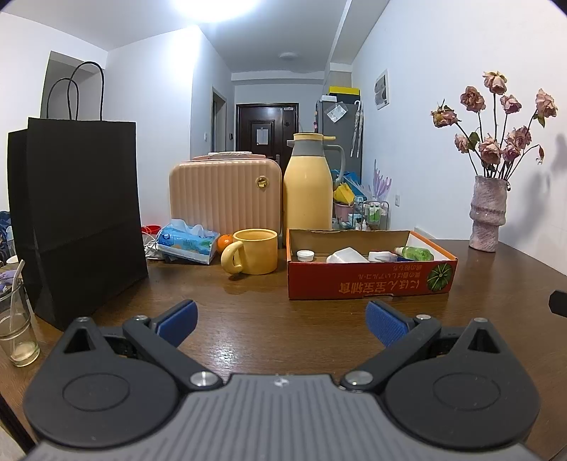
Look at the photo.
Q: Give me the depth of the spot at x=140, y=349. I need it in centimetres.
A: 7.2 centimetres.
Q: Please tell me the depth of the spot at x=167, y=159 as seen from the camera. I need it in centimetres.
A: About 270.1 centimetres from the camera.
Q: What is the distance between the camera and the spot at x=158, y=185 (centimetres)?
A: Maybe 277.8 centimetres.
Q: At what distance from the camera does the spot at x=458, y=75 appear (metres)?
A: I'd estimate 0.961 metres.
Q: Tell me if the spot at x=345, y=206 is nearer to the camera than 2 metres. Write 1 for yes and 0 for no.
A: 0
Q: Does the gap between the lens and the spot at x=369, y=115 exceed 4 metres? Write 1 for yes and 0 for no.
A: 0
